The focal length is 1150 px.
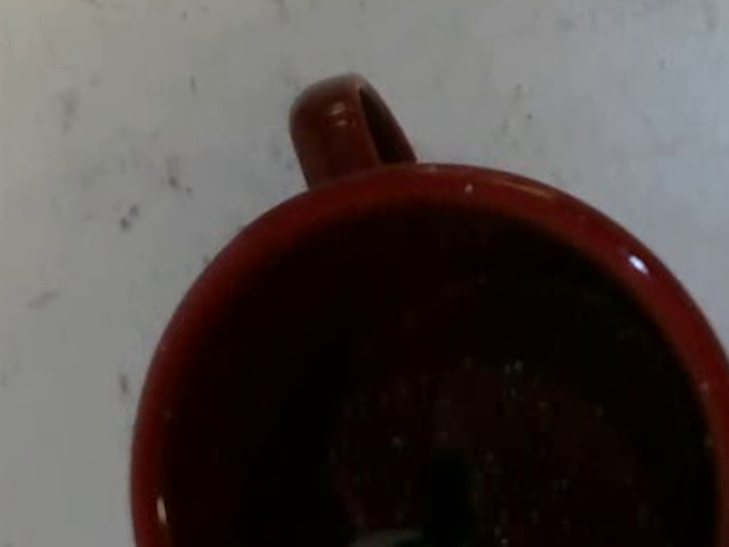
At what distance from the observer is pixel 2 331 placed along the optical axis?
29.9 cm

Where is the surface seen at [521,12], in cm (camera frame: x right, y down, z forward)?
(3.6, -6.0, 26.9)

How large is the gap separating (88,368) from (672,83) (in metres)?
0.156

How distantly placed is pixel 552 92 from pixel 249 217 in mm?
78

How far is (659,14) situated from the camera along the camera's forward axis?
260 mm

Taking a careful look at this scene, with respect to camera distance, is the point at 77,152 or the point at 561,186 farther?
the point at 77,152

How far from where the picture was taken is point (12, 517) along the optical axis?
294mm

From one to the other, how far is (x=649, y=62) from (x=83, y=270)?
0.146 meters

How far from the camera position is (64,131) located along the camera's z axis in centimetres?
29.9

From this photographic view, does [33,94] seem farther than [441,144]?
Yes

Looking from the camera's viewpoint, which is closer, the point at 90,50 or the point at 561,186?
the point at 561,186

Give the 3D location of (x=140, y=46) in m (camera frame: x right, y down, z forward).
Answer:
(-0.056, -0.057, 0.295)

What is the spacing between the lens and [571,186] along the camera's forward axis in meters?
0.262

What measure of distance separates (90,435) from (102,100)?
0.084 m

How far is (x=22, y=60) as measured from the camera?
304mm

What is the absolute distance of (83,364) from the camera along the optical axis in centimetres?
29.2

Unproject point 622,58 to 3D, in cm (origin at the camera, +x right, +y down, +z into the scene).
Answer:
(5.8, -4.9, 26.1)

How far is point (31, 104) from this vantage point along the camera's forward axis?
0.990ft

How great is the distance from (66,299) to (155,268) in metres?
0.025

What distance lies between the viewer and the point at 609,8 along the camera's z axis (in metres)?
0.263
